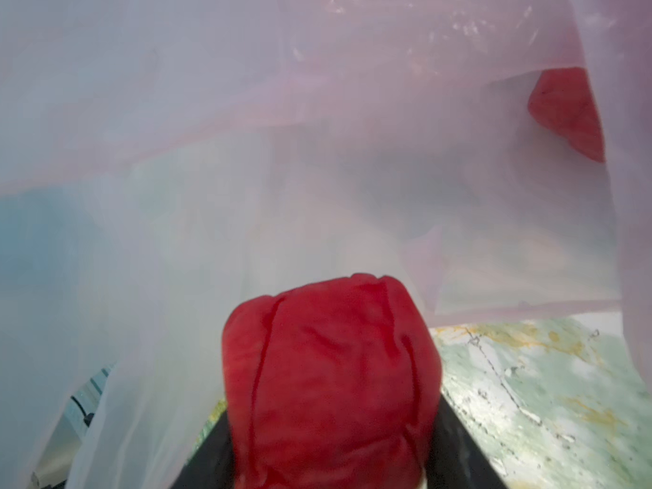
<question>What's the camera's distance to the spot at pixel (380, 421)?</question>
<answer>Measured from the camera, the spot at pixel (380, 421) is 71 millimeters away.</answer>
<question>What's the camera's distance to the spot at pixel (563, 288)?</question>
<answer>Measured from the camera, the spot at pixel (563, 288) is 159 millimeters away.</answer>
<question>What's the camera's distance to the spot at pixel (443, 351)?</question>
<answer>Measured from the camera, the spot at pixel (443, 351) is 192 millimeters away.</answer>
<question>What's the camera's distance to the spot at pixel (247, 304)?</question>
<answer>Measured from the camera, the spot at pixel (247, 304) is 85 millimeters away.</answer>
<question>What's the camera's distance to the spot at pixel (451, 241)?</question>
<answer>Measured from the camera, the spot at pixel (451, 241) is 183 millimeters away.</answer>
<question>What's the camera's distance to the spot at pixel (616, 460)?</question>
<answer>Measured from the camera, the spot at pixel (616, 460) is 155 millimeters away.</answer>
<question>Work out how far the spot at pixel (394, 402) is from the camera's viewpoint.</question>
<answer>The z-distance from the camera to the spot at pixel (394, 402) is 73 millimeters.</answer>
